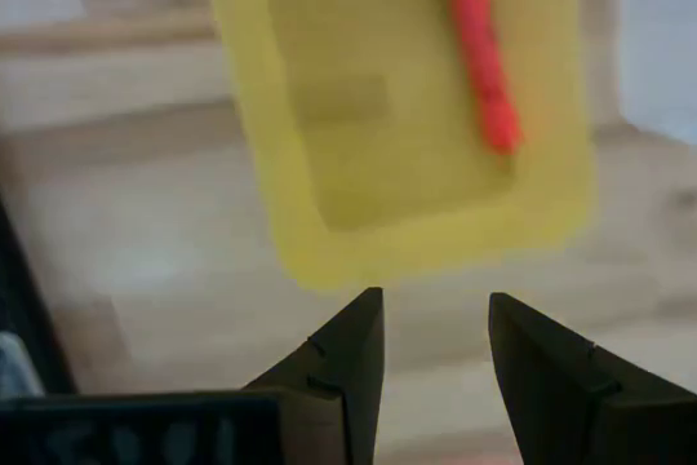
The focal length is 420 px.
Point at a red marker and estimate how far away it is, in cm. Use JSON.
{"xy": [493, 101], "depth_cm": 20.5}
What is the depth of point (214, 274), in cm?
22.8
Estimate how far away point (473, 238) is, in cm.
23.4
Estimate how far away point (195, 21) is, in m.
0.197
